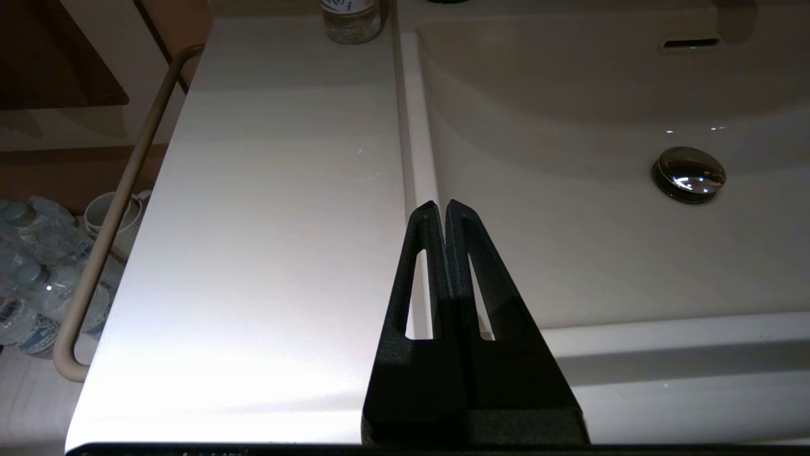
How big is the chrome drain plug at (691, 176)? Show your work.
True span ≈ 6.5 cm
Opposite edges: (660, 156), (716, 193)
Span in pixels = √((716 − 660)² + (193 − 156)²) = 67 px
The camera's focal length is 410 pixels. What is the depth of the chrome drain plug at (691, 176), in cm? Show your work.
Distance from the camera = focal length × true span ÷ span in pixels = 410 × 6.5 ÷ 67 = 39.8 cm
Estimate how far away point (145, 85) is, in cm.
58.1
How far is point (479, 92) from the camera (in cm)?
44.8
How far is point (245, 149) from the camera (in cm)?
37.8
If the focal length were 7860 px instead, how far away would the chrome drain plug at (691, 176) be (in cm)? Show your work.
Distance from the camera = focal length × true span ÷ span in pixels = 7860 × 6.5 ÷ 67 = 762.5 cm
